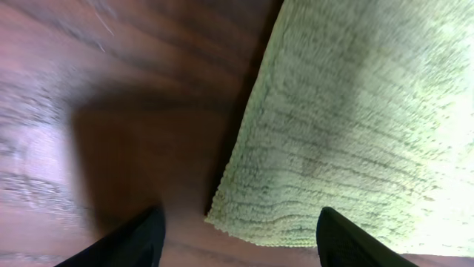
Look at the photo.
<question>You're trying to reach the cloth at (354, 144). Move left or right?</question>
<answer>I'm going with right.</answer>
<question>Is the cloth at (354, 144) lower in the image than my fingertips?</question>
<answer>No.</answer>
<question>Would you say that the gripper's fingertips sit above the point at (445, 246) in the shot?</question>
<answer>Yes.</answer>
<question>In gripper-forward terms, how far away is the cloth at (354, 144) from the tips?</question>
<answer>31 mm along the approach axis.</answer>
